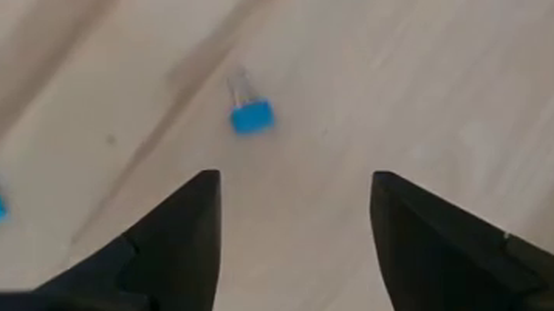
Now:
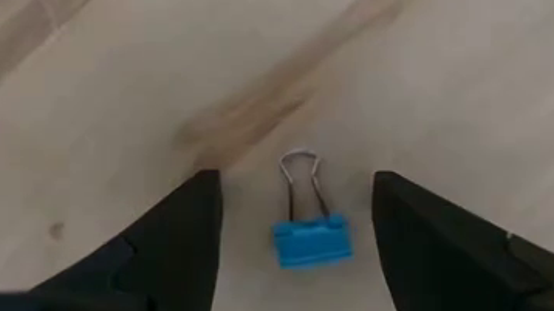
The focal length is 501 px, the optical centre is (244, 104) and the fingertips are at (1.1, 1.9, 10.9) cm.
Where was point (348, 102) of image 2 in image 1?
[255, 44]
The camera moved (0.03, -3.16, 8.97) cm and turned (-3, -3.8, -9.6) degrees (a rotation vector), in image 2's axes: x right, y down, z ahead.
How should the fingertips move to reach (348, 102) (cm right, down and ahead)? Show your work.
In image 1: (255, 44)
Lens distortion: small
With the camera's turn undone = (255, 44) rotated by (3, 3.8, 9.6) degrees = (301, 23)
Disparity in y = 23 - 102 = -79 px
Pixels from centre = 23 - 104 = -81 px
Depth = (focal length × move down - pixels from centre × move ahead) / disparity = (501 × (-3.16) - (-81) × 8.97) / (-79) = (-1583.16 - (-726.57)) / (-79) = -856.59 / (-79) = 10.8 cm
Right of the camera = (x - centre x) × depth / focal length = (348 - 244) × 10.8 / 501 = 2.2 cm
Down from the camera = (y - centre y) × depth / focal length = (102 - 104) × 10.8 / 501 = 0.0 cm
Offset = (right, down, depth) - fingertips = (2.2, 0.0, 10.8) - (1.1, 1.9, 10.9) = (1.1, -1.9, -0.1) cm
Between the fingers? no
